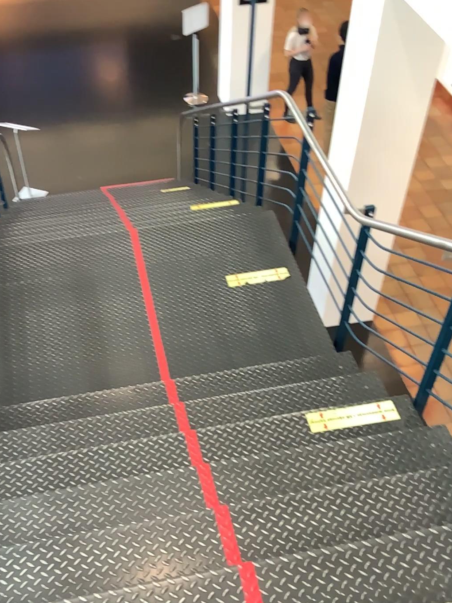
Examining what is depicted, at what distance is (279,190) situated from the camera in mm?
5043

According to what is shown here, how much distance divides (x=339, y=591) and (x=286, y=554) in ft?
0.78

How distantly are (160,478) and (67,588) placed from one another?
27.1 inches

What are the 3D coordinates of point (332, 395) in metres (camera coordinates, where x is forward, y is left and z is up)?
(3.44, -0.52, -0.46)

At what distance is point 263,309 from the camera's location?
437cm

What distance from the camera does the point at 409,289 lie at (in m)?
3.27

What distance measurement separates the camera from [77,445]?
3.13 m

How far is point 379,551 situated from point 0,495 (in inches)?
58.4

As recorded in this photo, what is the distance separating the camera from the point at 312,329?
4.21 meters

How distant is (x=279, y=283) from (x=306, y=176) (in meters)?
0.68

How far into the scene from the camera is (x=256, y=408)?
3.38 metres

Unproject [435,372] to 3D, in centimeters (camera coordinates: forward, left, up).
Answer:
(304, -89, -30)

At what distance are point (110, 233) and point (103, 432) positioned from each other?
2076 millimetres

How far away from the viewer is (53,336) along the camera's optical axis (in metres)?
4.15

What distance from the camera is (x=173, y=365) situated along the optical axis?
398cm

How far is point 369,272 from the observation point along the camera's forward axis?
13.2 feet

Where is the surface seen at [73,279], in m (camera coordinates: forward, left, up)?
(4.53, 0.98, 0.14)
